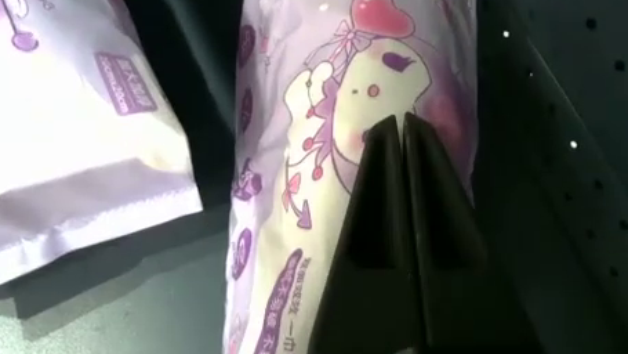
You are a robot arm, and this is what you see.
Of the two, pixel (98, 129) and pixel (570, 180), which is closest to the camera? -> pixel (98, 129)
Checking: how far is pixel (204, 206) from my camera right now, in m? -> approx. 0.231 metres
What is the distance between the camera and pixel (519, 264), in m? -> approx. 0.247 metres
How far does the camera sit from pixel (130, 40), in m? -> approx. 0.158 metres
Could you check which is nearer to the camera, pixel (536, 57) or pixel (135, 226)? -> pixel (135, 226)
